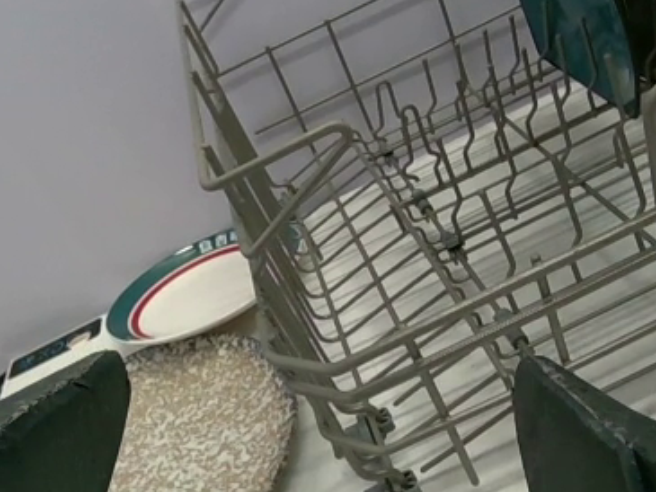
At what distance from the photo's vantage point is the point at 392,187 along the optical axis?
682mm

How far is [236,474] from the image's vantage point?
1.556ft

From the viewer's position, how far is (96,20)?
2.072ft

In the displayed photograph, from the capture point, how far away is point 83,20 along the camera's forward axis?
2.064ft

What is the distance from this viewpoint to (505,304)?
482 millimetres

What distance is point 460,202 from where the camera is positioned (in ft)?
1.837

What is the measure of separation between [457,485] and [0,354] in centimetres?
55.8

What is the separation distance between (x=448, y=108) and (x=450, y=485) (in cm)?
44.0

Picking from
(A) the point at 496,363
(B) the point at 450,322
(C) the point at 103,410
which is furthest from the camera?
(A) the point at 496,363

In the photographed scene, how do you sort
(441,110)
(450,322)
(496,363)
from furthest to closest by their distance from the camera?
(441,110), (496,363), (450,322)

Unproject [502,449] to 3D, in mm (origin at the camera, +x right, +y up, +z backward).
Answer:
(103, -121, -409)

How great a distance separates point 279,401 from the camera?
50.7cm

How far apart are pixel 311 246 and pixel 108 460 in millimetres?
483

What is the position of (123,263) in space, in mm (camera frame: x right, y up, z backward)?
(-215, -19, -748)

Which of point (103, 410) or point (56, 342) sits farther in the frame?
point (56, 342)

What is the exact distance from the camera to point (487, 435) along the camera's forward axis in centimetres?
42.2

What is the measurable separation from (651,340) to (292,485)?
9.63 inches

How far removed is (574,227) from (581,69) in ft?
0.562

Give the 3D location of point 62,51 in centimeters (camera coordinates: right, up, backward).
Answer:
(-23.4, 17.1, -63.6)

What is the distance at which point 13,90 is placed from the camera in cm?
64.1

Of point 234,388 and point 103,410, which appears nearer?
point 103,410

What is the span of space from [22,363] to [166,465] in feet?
1.048

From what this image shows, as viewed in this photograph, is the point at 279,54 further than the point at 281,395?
Yes
